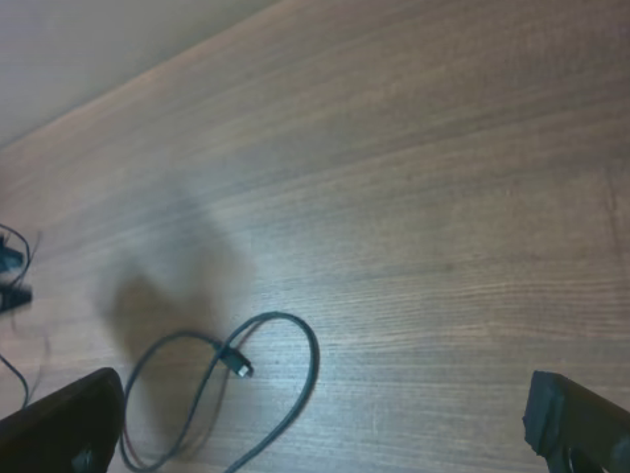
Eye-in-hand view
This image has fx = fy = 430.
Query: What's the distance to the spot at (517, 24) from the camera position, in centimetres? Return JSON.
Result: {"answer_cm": 31.2}
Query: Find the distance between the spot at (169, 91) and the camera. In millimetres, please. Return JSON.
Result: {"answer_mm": 531}
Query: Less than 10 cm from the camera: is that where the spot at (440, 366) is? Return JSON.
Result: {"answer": false}
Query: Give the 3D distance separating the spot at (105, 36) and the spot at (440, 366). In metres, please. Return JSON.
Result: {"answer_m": 0.549}
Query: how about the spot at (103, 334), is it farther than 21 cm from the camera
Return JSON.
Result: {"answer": true}
